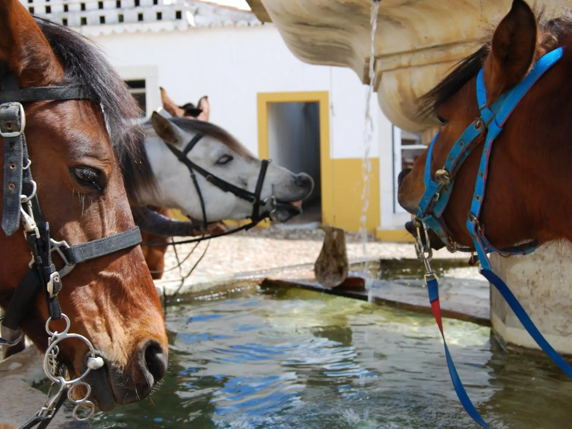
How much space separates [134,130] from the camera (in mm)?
2063

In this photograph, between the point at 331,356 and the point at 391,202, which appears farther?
the point at 391,202

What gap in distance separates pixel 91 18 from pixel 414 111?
10569 millimetres

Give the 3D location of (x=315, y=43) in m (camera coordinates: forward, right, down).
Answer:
(3.69, 0.18, -1.03)

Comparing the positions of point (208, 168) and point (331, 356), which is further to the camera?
point (208, 168)

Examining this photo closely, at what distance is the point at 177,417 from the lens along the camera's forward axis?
262 cm

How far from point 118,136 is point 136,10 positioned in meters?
11.3

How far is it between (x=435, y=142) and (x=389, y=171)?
923 cm

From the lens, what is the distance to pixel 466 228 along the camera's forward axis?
1.98 m

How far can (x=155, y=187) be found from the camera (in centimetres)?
430

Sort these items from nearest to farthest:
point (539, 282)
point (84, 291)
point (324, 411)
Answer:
point (84, 291)
point (324, 411)
point (539, 282)

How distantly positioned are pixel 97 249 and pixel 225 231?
150 inches

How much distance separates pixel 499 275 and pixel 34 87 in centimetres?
289

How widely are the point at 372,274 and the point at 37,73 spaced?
5.07 m

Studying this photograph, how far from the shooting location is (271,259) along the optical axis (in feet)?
27.0

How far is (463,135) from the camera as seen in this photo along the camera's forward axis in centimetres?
184

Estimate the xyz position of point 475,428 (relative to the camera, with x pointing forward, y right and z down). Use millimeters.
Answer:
(2471, 756, 855)

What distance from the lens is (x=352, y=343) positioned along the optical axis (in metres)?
3.79

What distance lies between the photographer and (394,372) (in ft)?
10.6

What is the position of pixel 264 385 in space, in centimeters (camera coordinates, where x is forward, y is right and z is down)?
(306, -11, 86)

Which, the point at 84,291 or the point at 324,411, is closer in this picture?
the point at 84,291

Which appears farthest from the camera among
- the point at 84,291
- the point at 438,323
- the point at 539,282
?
the point at 539,282

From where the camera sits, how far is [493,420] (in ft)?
8.39
